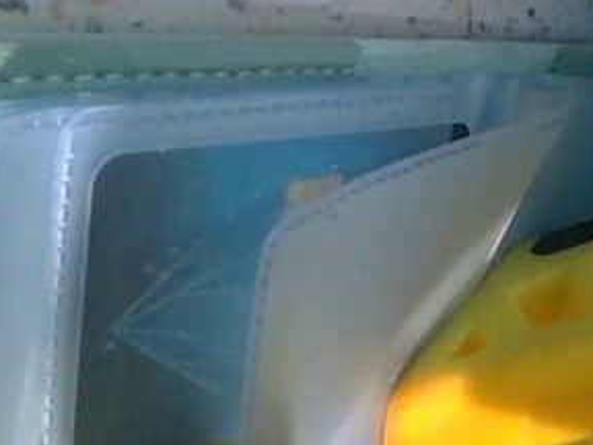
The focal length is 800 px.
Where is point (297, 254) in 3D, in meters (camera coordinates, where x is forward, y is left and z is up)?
(0.089, 0.000, -0.003)

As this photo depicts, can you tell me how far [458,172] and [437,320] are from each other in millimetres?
23

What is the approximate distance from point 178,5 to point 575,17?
0.238 ft

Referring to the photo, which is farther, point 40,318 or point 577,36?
point 577,36

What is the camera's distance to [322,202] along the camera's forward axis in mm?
90

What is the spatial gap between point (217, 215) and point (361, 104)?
0.02m

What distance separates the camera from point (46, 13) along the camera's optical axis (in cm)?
7.0

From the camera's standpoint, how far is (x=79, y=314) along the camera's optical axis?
76 mm

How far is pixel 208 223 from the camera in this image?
0.08 metres

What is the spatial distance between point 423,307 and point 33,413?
0.186ft

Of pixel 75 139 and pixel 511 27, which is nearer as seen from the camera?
pixel 75 139

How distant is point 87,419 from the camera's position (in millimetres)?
81

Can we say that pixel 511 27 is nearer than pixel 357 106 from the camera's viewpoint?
No

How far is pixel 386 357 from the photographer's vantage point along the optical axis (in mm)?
110

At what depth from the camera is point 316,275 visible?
0.304 feet

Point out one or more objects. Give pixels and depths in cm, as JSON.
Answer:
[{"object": "blue-grey credit card", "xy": [184, 260], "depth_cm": 8.2}, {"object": "thin pale pocket panel", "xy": [379, 281], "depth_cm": 10.3}]

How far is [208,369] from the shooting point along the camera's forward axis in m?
0.09

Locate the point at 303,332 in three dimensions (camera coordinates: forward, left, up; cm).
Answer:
(9.4, -0.1, -1.3)
